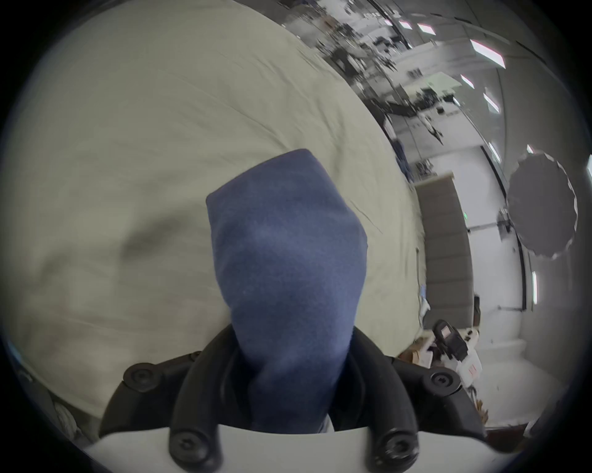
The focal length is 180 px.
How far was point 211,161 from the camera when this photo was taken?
156 mm

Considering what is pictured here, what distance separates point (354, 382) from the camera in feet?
0.171

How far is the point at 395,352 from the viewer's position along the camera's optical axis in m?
0.442

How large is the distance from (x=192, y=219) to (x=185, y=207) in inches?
0.51

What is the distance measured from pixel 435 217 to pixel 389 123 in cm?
194.7

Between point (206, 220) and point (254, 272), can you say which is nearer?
point (254, 272)

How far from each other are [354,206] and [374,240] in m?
0.108

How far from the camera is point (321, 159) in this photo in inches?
11.48

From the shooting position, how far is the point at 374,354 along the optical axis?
0.062 m

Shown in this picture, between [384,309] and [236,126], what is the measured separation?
0.492m

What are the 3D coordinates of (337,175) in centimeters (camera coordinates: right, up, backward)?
(8.1, 12.0, -32.0)

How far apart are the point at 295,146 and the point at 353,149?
0.802 feet

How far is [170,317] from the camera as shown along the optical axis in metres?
0.108

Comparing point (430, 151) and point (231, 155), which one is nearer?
point (231, 155)

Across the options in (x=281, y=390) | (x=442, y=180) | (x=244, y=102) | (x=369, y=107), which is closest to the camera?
(x=281, y=390)

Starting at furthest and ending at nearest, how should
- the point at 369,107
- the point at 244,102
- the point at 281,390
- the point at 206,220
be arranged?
the point at 369,107 > the point at 244,102 > the point at 206,220 > the point at 281,390

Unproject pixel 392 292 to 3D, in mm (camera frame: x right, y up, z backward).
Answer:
(284, -161, -447)

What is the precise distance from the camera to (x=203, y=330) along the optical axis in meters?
0.124

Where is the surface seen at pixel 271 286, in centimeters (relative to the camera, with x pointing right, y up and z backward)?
(-0.9, -1.8, -6.1)

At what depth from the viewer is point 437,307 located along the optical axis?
848 millimetres

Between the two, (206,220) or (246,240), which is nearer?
(246,240)

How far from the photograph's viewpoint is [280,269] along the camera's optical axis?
0.062 meters

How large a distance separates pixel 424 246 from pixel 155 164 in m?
1.407
